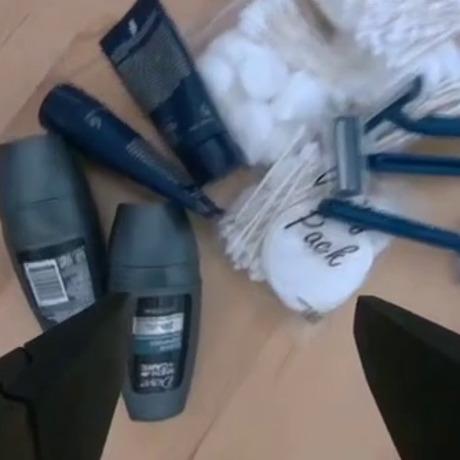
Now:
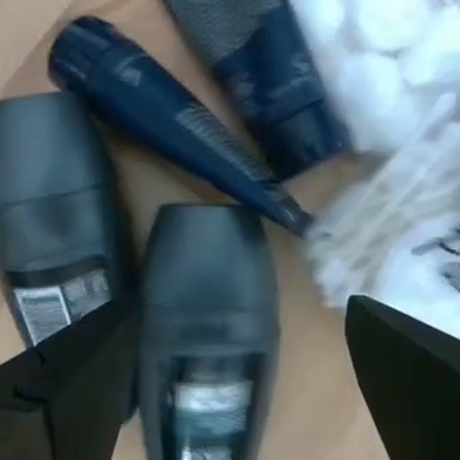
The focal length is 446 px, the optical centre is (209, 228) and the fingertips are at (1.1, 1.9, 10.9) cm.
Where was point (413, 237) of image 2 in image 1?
[286, 218]
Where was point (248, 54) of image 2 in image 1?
[171, 104]
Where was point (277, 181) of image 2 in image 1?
[197, 185]
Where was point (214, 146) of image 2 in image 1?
[152, 166]
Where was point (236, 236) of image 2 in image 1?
[169, 220]
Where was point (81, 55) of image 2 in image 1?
[62, 109]
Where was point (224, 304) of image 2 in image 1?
[163, 262]
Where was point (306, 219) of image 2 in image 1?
[217, 212]
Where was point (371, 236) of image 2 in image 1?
[259, 220]
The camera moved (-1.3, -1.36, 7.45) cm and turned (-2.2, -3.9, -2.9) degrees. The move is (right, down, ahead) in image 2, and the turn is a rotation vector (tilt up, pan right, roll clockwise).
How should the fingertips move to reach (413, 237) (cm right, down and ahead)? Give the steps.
In image 1: (286, 218)
Lens distortion: small
Corrected for the turn = (286, 218) rotated by (2.2, 3.9, 2.9) degrees = (319, 205)
Parallax in x = 319 - 413 = -94 px
Pixels from centre = 319 - 209 = 110 px
Depth = (focal length × move right - pixels from centre × move ahead) / parallax = (446 × (-1.3) - 110 × 7.45) / (-94) = (-579.8 - 819.5) / (-94) = -1399.3 / (-94) = 14.9 cm
Right of the camera = (x - centre x) × depth / focal length = (413 - 209) × 14.9 / 446 = 6.8 cm
Down from the camera = (y - centre y) × depth / focal length = (237 - 228) × 14.9 / 446 = 0.3 cm
Offset = (right, down, depth) - fingertips = (6.8, 0.3, 14.9) - (1.1, 1.9, 10.9) = (5.7, -1.6, 4.0) cm
Would the fingertips close on that exact spot? no
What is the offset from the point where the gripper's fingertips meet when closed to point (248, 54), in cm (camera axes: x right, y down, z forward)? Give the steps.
In image 1: (171, 104)
Lens distortion: small
Corrected for the turn = (171, 104) rotated by (2.2, 3.9, 2.9) degrees = (208, 85)
Parallax in x = 208 - 248 = -40 px
Pixels from centre = 208 - 209 = -1 px
Depth = (focal length × move right - pixels from centre × move ahead) / parallax = (446 × (-1.3) - (-1) × 7.45) / (-40) = (-579.8 - (-7.45)) / (-40) = -572.35 / (-40) = 14.3 cm
Right of the camera = (x - centre x) × depth / focal length = (248 - 209) × 14.3 / 446 = 1.3 cm
Down from the camera = (y - centre y) × depth / focal length = (54 - 228) × 14.3 / 446 = -5.6 cm
Offset = (right, down, depth) - fingertips = (1.3, -5.6, 14.3) - (1.1, 1.9, 10.9) = (0.2, -7.5, 3.4) cm
Would the fingertips close on that exact spot? no
